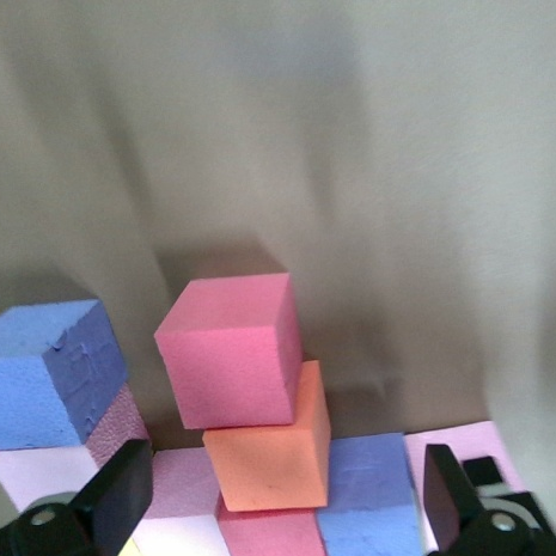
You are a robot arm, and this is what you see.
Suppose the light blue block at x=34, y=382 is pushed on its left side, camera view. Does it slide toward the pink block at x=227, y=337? yes
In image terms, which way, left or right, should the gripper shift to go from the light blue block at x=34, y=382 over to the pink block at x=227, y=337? right
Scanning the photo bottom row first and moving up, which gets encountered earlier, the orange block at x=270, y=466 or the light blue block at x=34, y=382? the orange block
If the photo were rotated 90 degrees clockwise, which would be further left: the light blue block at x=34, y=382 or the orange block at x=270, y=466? the orange block
